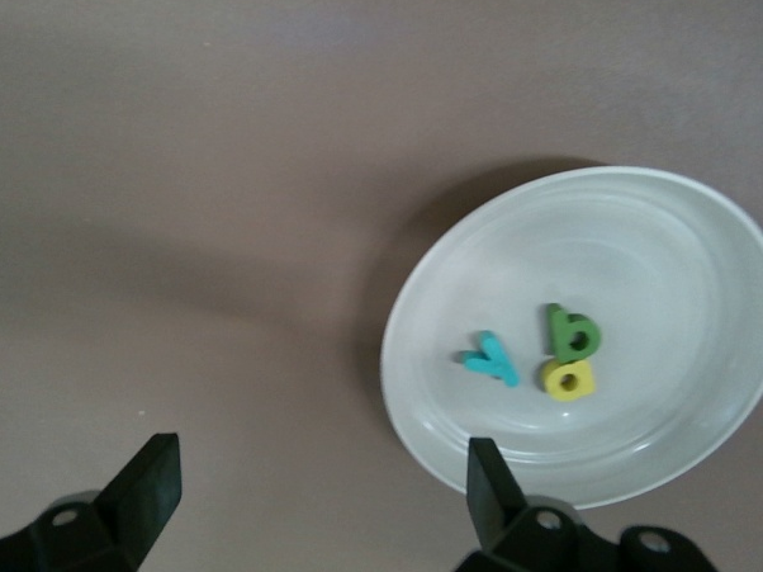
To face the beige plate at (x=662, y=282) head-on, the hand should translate 17 cm right and 4 cm up.
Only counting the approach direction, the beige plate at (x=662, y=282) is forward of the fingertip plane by 9 cm.
